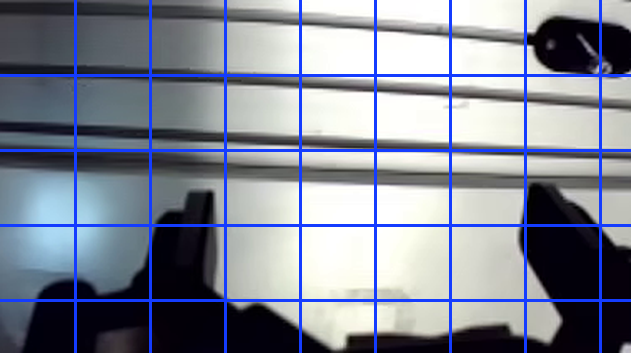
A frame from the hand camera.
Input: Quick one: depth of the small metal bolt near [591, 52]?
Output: Roughly 48cm.
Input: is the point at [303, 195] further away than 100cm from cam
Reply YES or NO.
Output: NO.
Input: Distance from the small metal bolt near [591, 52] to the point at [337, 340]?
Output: Roughly 35cm.
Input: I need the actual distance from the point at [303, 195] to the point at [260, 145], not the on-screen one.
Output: Roughly 5cm.
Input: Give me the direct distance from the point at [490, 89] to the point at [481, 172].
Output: Roughly 8cm.
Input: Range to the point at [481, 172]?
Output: Roughly 55cm.
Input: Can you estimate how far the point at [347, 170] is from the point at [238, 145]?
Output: Roughly 9cm.
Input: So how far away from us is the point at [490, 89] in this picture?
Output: Roughly 52cm.
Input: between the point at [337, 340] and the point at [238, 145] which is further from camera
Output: The point at [337, 340].
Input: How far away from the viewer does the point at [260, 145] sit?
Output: Roughly 52cm.
